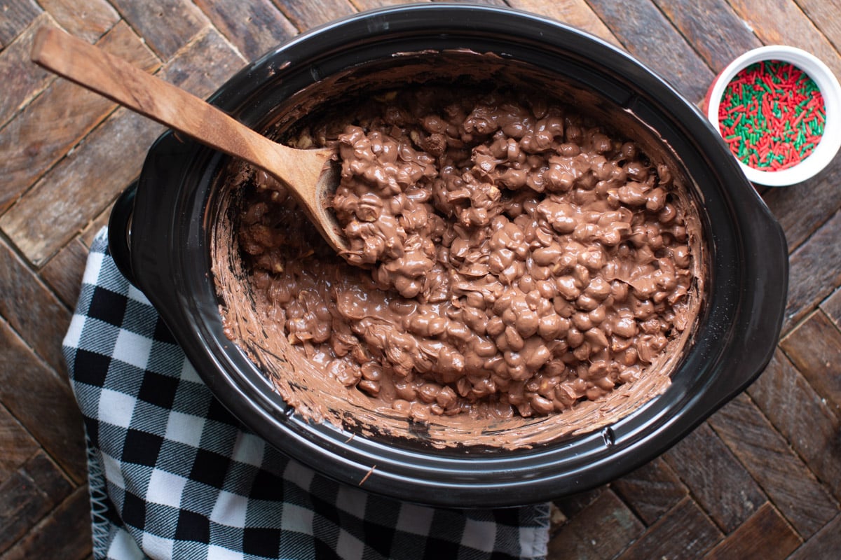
### How far is the slow cooker handle near (122, 232) to the melted chocolate mixture near (478, 257) in centimetres? Number only.
23.0

### Say which is more distant from the camera: the spot at pixel (446, 178) or the wooden spoon.
spot at pixel (446, 178)

### The wooden spoon near (196, 121) to the spot at pixel (132, 35), how far in centimetres? Number only.
24.3

### Assess if the spot at pixel (132, 35) is at a larger distance from the camera than the slow cooker handle near (122, 232). Yes or no?
Yes

